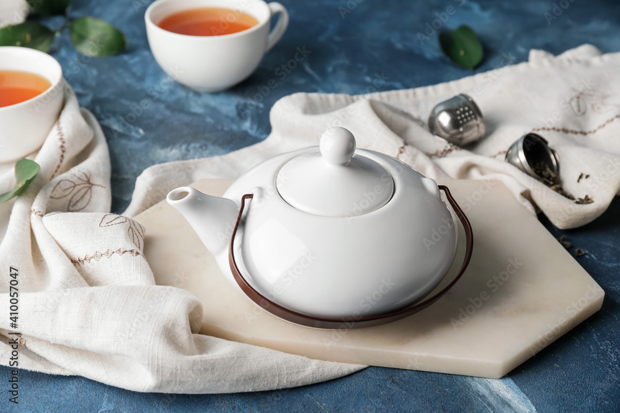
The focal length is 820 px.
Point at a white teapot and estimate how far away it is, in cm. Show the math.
Location: (330, 234)
Edges: (169, 202), (472, 246)
Span in pixels = sqrt((472 - 169)^2 + (246 - 202)^2) = 306 px
Real span ≈ 18.4 cm
Depth = focal length * real span / span in pixels = 820 * 18.4 / 306 = 49.3 cm
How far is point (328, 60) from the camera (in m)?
0.836
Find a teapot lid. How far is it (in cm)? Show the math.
Location: (335, 179)
Edges: (278, 176), (392, 182)
Span in pixels = sqrt((392 - 278)^2 + (182 - 176)^2) = 114 px
Real span ≈ 6.9 cm
Depth = focal length * real span / span in pixels = 820 * 6.9 / 114 = 49.6 cm
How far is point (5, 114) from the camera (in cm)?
60.4
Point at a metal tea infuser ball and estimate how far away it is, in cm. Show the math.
Location: (457, 120)
Edges: (428, 117), (483, 124)
Span in pixels = sqrt((483 - 428)^2 + (124 - 117)^2) = 55 px
Real span ≈ 4.6 cm
Depth = focal length * real span / span in pixels = 820 * 4.6 / 55 = 68.6 cm
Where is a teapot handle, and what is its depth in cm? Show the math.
Location: (345, 321)
Edges: (247, 295), (464, 270)
Span in pixels = sqrt((464 - 247)^2 + (295 - 270)^2) = 218 px
Real span ≈ 13.3 cm
Depth = focal length * real span / span in pixels = 820 * 13.3 / 218 = 50.0 cm
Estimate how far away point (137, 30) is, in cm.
89.2
